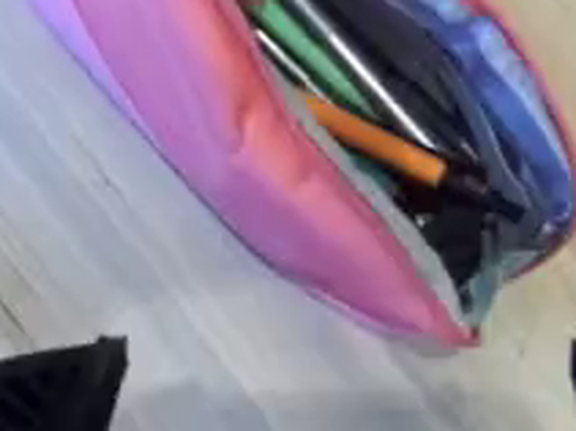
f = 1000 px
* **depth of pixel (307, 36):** 14.6 in
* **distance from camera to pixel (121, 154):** 15.9 in
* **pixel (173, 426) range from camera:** 15.6 in
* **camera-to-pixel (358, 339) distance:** 16.0 in
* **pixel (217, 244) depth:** 15.9 in
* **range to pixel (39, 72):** 15.9 in
